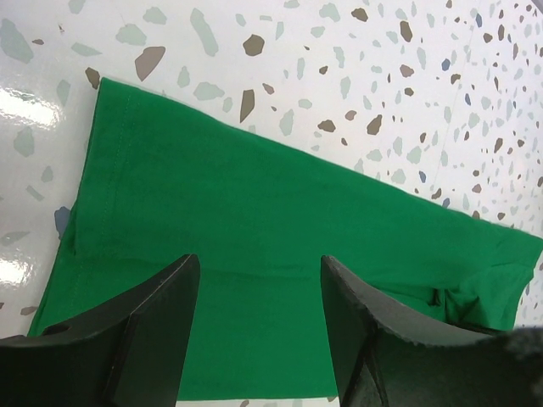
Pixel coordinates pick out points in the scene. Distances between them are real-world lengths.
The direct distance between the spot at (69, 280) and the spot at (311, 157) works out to 0.20 meters.
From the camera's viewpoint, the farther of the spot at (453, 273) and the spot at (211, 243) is the spot at (453, 273).
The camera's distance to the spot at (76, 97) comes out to 0.20 meters.
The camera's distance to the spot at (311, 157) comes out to 0.28 meters.
